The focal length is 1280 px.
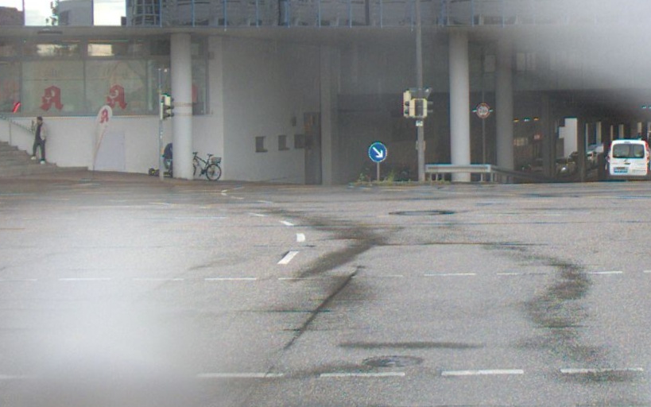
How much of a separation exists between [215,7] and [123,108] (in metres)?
6.96

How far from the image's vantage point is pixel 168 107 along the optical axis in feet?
156

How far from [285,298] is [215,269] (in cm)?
268

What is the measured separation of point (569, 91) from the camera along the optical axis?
2728 inches

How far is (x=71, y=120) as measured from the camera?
169 feet

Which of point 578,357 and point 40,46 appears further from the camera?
point 40,46

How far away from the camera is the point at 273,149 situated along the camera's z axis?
5764cm

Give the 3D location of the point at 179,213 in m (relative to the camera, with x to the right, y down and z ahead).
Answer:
(-2.64, 0.17, 23.48)

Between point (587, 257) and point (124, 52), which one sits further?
point (124, 52)

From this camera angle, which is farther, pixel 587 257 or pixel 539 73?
pixel 539 73

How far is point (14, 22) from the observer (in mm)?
45657

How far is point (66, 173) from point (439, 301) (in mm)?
40641

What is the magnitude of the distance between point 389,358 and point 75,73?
45.3 metres

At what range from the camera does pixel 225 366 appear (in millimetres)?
7631

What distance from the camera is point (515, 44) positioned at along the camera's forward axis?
197 ft

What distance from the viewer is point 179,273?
41.8 ft

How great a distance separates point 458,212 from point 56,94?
32939mm

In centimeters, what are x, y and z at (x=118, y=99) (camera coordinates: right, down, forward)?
(-834, -398, 5195)

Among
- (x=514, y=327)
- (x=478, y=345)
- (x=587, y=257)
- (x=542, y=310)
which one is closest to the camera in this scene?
(x=478, y=345)

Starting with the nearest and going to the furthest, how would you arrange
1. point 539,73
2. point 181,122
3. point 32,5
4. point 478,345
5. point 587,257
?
point 478,345 < point 587,257 < point 32,5 < point 181,122 < point 539,73

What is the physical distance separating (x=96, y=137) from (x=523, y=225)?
3174 cm

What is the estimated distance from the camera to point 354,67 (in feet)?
208

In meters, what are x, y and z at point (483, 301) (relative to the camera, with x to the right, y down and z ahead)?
(1.26, 0.74, 10.24)
